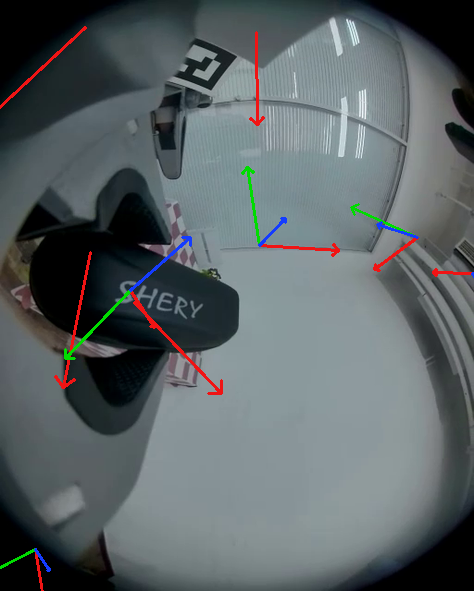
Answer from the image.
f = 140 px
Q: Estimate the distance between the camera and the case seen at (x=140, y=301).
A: Somewhere near 0.076 metres.
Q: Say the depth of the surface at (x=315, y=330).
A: I'd estimate 0.912 metres.
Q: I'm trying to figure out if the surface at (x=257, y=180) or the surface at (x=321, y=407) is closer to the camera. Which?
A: That's the surface at (x=321, y=407).
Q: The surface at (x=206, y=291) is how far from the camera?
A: About 0.108 metres from the camera.
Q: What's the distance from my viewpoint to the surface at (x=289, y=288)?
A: I'd estimate 1.176 metres.
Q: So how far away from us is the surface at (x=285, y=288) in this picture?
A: Maybe 1.179 metres.
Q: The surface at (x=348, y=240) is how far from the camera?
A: Close to 1.025 metres.
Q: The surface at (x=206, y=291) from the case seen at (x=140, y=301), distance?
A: Straight line: 0.049 metres.
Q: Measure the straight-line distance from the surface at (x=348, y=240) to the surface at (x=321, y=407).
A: Close to 1.330 metres.
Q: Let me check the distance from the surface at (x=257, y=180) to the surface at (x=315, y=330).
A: Roughly 1.123 metres in a straight line.
